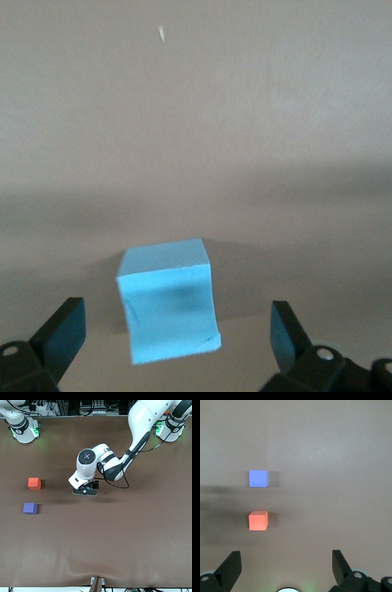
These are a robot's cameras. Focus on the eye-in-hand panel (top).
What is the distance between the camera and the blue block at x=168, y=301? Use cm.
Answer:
19.2
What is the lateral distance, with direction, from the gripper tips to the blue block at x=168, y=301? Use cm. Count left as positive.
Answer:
+0.8
